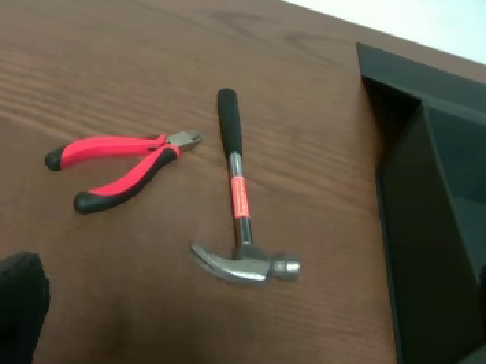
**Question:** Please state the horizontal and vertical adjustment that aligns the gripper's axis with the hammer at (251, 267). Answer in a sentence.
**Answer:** The alignment correction needed for the hammer at (251, 267) in the gripper's frame is 0.8 centimetres left and 12.2 centimetres down.

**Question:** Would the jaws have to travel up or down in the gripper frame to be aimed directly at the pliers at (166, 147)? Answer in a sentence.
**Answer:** In the end effector's frame, pointing straight at the pliers at (166, 147) requires the gripper to move down.

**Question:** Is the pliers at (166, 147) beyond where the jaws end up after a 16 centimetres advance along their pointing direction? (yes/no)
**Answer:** yes

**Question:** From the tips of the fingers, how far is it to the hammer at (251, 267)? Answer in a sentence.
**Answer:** Right now, the hammer at (251, 267) is 17.8 centimetres from the gripper tips.

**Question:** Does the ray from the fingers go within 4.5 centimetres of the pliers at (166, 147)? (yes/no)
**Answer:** no

